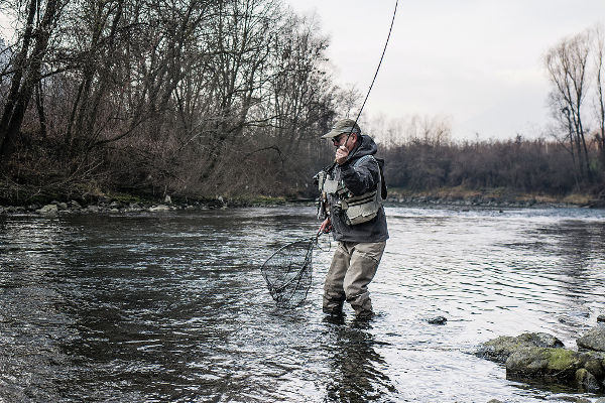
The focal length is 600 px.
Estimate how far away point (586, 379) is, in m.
4.285
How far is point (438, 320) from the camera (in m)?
6.164
